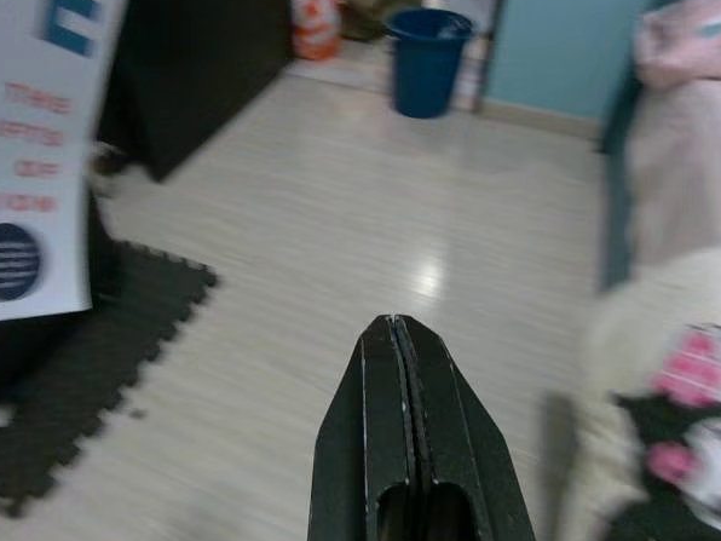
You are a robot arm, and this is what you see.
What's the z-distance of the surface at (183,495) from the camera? 787 mm
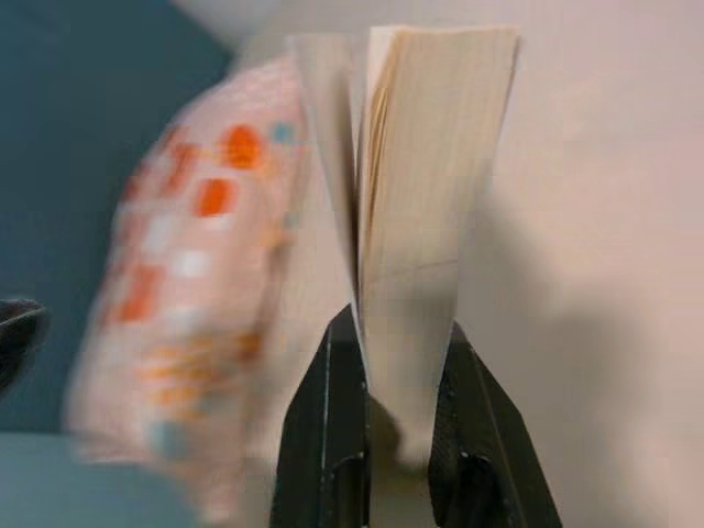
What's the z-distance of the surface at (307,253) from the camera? 534 mm
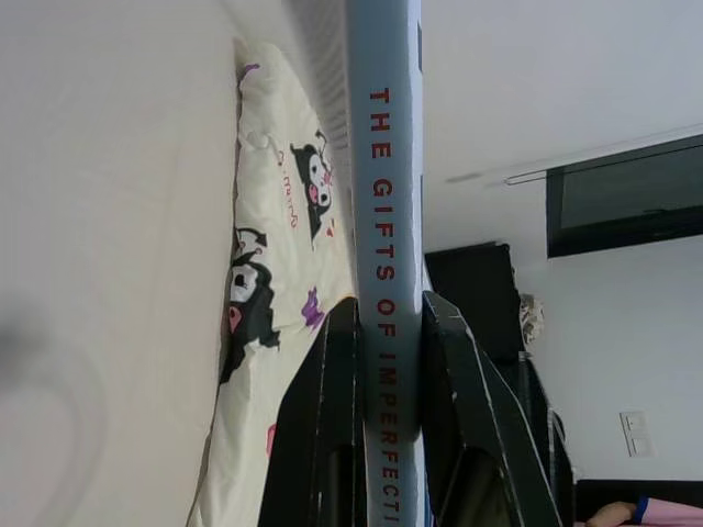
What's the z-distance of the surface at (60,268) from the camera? 387 mm
